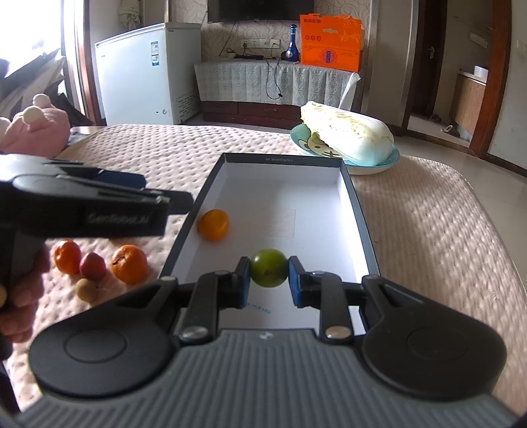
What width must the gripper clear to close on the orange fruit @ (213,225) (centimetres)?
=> My estimate is 3.7 cm.
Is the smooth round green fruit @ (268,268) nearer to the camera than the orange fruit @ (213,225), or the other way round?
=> The smooth round green fruit is the nearer one.
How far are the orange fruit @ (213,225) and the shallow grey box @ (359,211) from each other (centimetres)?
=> About 15.2 cm.
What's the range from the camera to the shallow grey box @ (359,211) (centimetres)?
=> That's 24.2 cm.
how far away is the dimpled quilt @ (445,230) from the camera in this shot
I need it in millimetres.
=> It's 275 mm away.
